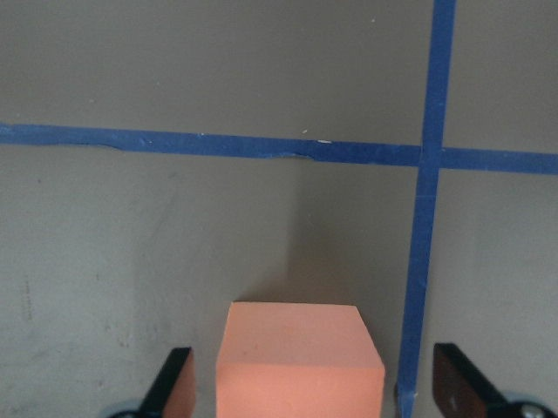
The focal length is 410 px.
The estimated distance from the surface at <201, 50> to the surface at <51, 75> is 7.0 cm.
The photo places the surface at <201, 50> at a depth of 18.2 cm.
Seen from the camera, the surface at <24, 113> lies at a depth of 18.7 cm.
The scene depth at the surface at <522, 44> is 18.1 cm.
